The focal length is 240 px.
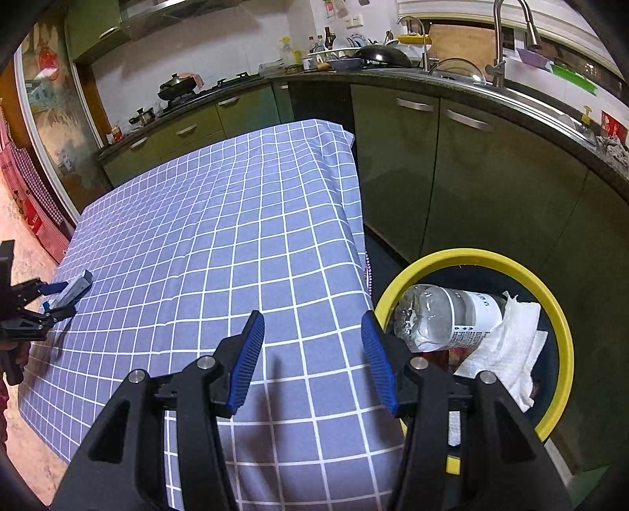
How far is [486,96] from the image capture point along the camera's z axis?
0.335 metres

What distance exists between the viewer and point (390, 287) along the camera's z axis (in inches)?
8.79

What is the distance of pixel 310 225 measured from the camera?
23.3cm

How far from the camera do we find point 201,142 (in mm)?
1339

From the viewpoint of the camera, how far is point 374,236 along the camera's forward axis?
1.202 m

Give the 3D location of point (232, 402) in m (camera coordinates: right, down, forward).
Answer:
(-0.025, 0.046, 0.064)

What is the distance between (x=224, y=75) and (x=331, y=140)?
1849 mm

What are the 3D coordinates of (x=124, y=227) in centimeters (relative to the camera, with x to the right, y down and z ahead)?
(-32.3, -5.1, 32.2)

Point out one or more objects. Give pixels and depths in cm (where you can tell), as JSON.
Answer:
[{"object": "white paper towel", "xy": [507, 338], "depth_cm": 15.4}, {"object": "clear plastic bottle", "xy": [440, 314]}, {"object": "yellow-rimmed bin", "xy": [550, 298]}]

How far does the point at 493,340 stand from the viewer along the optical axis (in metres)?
0.157

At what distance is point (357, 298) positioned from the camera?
0.169 metres

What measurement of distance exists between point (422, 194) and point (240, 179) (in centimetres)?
60.8

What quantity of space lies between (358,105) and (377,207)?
444 mm

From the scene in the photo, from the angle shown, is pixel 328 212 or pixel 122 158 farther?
pixel 122 158

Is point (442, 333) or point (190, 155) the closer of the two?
point (442, 333)

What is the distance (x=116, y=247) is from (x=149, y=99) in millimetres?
1877

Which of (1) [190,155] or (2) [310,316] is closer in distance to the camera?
(2) [310,316]

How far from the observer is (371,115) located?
2.380 feet
